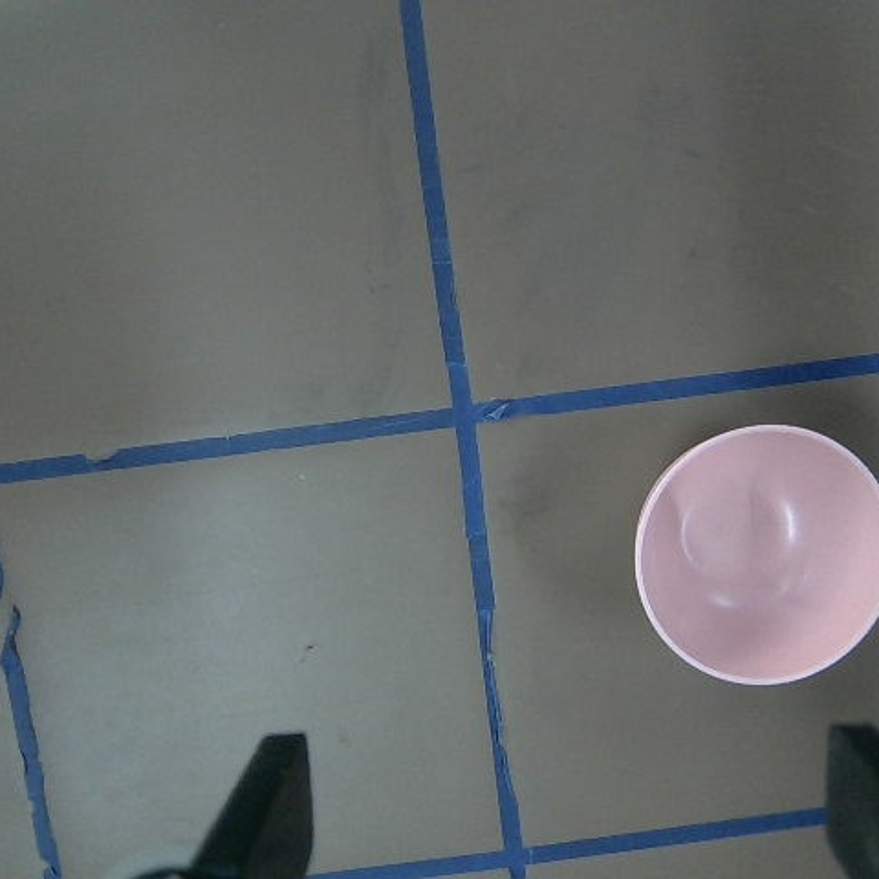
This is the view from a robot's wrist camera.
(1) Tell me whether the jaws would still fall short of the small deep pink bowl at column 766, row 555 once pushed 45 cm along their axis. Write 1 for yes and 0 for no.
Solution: 0
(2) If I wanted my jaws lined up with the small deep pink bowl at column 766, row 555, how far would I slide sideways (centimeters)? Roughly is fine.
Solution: Right: 12 cm
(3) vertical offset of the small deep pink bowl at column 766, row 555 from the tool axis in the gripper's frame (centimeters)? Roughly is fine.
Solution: Down: 3 cm
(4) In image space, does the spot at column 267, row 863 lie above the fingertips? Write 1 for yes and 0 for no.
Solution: 0
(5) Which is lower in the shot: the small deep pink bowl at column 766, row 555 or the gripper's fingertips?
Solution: The gripper's fingertips
